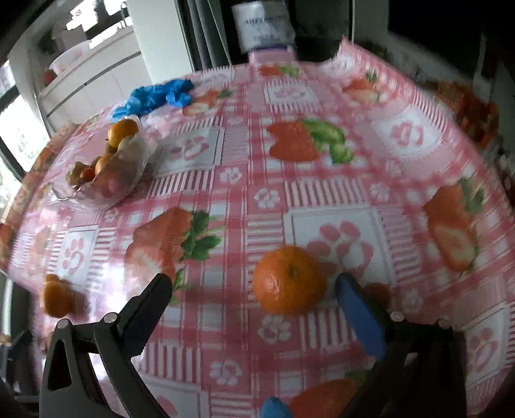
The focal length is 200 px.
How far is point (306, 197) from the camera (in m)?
0.146
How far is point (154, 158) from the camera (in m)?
0.196
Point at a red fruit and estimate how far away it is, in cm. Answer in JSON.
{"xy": [380, 291], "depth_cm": 10.3}
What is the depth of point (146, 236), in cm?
14.3
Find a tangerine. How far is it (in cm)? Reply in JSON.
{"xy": [288, 280], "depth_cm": 8.7}
